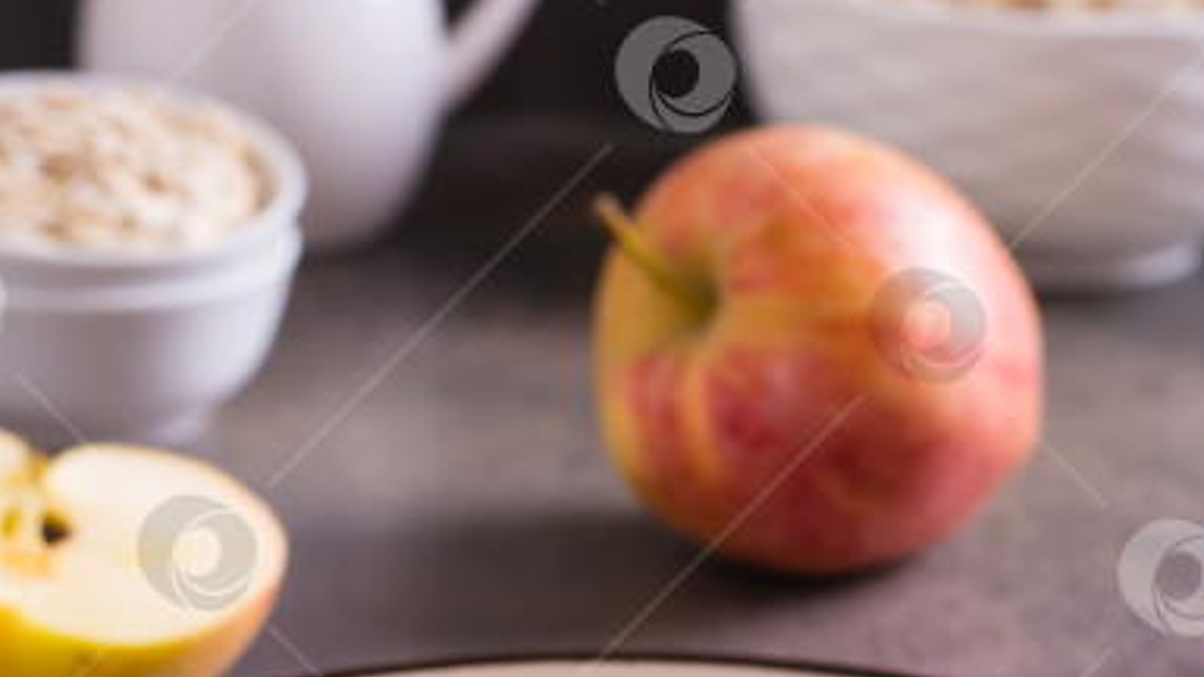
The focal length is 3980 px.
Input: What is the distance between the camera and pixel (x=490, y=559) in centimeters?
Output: I'd say 72.4 cm.
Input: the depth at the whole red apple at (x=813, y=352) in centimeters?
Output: Approximately 69.0 cm.
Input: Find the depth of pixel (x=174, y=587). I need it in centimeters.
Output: Around 64.4 cm.
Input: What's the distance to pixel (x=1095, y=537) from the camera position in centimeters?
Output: Pixel (x=1095, y=537) sits about 74.0 cm away.
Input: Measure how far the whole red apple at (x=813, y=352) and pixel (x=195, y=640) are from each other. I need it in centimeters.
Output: Best guess: 12.4 cm.
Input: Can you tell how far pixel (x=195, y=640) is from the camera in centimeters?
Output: It's 63.8 cm away.
